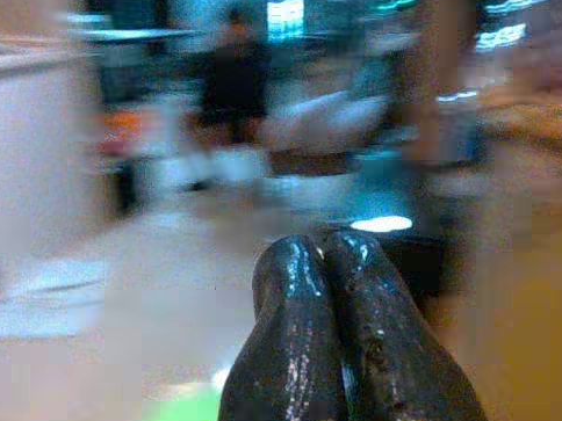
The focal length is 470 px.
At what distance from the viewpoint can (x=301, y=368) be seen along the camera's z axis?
60 millimetres

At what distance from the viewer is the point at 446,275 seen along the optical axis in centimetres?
81.2

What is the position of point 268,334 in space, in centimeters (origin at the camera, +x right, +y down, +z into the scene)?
(-0.2, 1.8, 6.6)

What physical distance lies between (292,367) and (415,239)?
78.4cm

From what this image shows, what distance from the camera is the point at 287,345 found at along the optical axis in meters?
0.063

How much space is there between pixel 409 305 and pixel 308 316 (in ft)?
0.056

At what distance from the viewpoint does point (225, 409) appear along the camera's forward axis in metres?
0.060

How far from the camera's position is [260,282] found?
0.085m

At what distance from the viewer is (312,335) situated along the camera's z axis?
0.213 ft

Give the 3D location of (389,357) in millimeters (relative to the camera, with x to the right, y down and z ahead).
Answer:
(15, 20, 62)

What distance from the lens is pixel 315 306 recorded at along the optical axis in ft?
0.233

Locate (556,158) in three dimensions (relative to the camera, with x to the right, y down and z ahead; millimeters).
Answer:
(255, -48, 430)

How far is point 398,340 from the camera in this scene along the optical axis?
64 millimetres

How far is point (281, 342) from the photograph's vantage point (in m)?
0.064
